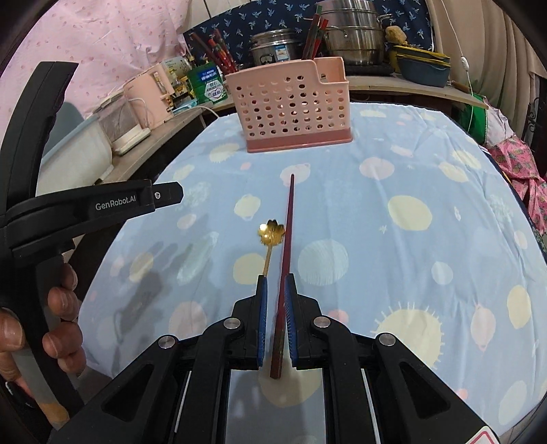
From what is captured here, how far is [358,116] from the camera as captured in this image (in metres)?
0.381

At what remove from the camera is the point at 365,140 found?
0.307 meters

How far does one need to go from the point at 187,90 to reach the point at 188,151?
2.387 ft

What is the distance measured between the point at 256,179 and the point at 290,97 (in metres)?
0.138

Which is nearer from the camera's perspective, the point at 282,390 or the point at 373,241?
the point at 282,390

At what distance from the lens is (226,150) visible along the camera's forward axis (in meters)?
0.383

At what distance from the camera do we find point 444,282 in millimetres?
138

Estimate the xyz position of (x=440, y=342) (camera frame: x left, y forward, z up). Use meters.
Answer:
(-0.131, 0.110, -0.089)

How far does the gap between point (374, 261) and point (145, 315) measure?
0.787ft

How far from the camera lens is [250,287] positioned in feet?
0.617

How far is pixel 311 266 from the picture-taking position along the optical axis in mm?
187

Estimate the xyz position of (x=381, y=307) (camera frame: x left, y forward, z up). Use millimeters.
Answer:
(-85, 146, -62)

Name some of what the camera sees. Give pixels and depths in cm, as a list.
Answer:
- gold flower-shaped spoon (272, 232): 21.5 cm
- pink perforated utensil caddy (291, 109): 28.7 cm
- dark red chopstick (289, 219): 23.0 cm

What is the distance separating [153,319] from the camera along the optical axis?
183 mm

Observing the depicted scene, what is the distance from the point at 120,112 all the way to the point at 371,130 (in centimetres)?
89.2

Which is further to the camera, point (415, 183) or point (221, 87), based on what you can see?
point (221, 87)

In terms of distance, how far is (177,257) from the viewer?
23.3 cm

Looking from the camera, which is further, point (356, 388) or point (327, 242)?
point (327, 242)
